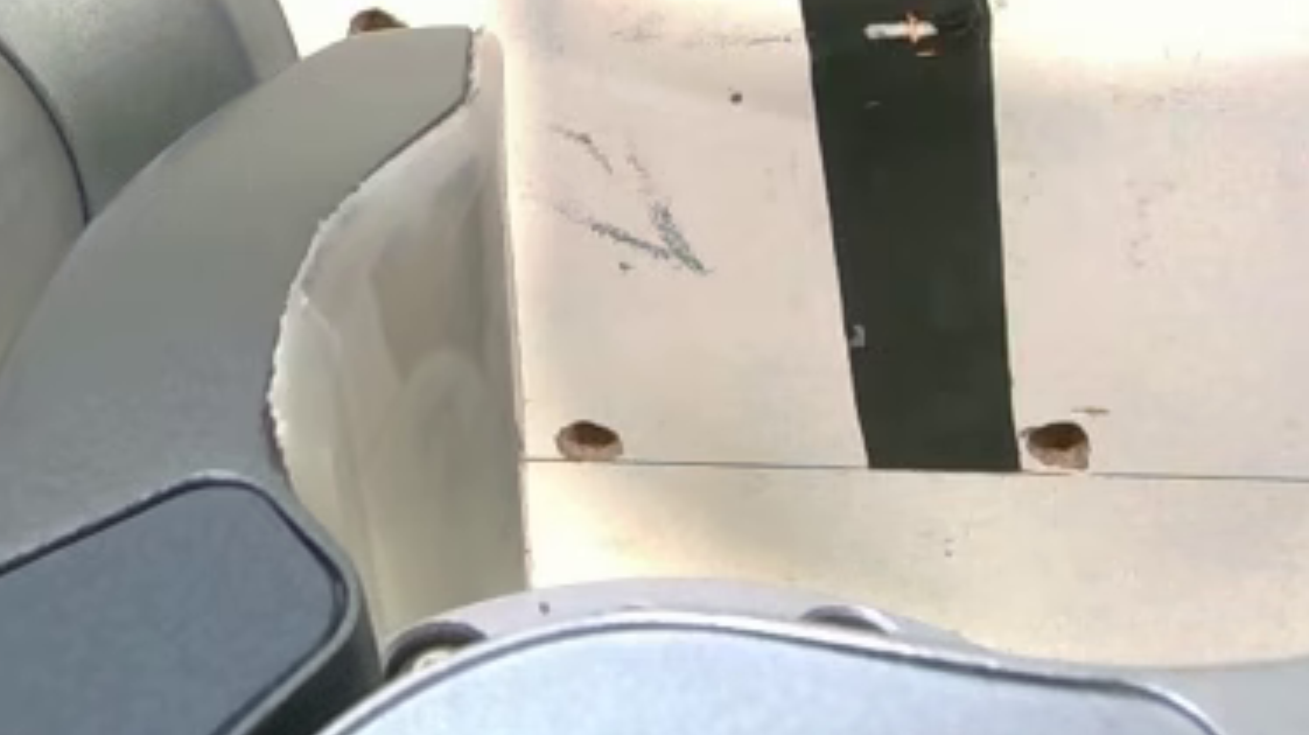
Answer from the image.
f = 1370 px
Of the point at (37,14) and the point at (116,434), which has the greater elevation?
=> the point at (116,434)
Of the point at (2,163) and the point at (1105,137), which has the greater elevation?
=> the point at (2,163)
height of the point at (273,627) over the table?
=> 10.5 centimeters
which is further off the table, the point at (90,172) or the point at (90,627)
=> the point at (90,627)
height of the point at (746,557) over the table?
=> 0.0 centimeters
